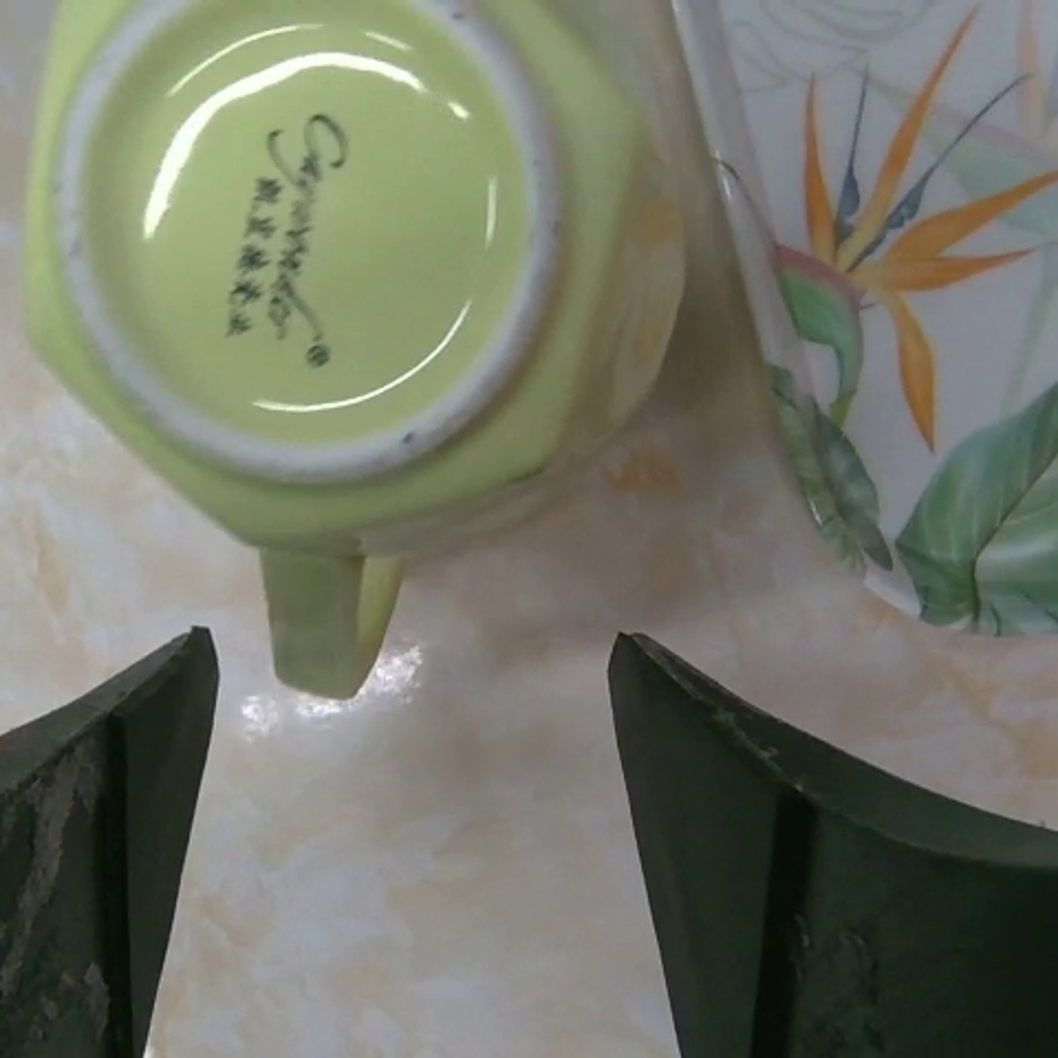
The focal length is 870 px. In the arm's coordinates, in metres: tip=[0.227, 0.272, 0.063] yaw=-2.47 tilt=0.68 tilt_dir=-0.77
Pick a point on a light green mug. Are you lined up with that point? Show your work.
Light green mug: pixel (351, 243)
Where the gripper would land if lowered vertically: (441, 577)
Error right in the image ≈ 0.002 m
Error up in the image ≈ 0.060 m
Image right, in the arm's axes = (cos(yaw), sin(yaw)) = (cos(-2.47), sin(-2.47)) = (-0.783, -0.622)
Image up, in the arm's axes = (-sin(yaw), cos(yaw)) = (0.622, -0.783)
Move = error right · image right + error up · image up = 0.002 · (-0.783, -0.622) + 0.060 · (0.622, -0.783) = (0.036, -0.048) m
New position = tip + move = (0.227, 0.272) + (0.036, -0.048) = (0.263, 0.224) m
Distance to move = √(0.036² + (-0.048)²) = 0.060 m
Lined up (within 0.02 m)? 0.060 ≥ 0.02, so no
